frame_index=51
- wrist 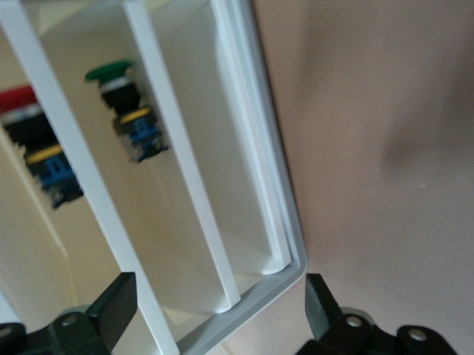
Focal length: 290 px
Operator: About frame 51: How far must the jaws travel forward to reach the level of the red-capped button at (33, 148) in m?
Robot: 0.025 m
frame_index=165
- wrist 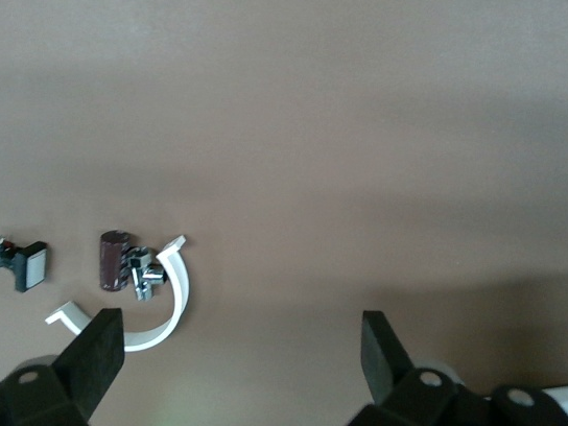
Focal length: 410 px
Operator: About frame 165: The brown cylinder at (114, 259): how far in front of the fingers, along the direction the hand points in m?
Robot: 0.262 m
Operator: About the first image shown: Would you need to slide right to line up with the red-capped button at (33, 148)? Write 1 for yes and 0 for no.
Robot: 0
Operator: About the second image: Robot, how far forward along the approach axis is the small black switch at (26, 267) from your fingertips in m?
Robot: 0.273 m
